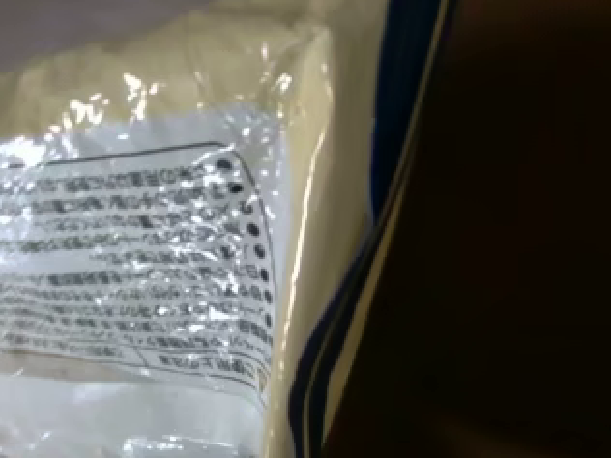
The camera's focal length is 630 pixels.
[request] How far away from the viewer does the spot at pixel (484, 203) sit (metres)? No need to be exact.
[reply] Approx. 0.09 m.
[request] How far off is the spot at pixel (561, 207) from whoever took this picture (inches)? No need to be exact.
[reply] Approx. 3 in.
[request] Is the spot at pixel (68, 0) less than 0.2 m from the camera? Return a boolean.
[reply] True
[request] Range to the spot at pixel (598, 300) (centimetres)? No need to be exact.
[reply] Approx. 8 cm.
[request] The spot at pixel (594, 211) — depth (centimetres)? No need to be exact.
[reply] Approx. 8 cm.
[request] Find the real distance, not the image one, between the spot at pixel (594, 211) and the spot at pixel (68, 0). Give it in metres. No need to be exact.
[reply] Approx. 0.11 m.
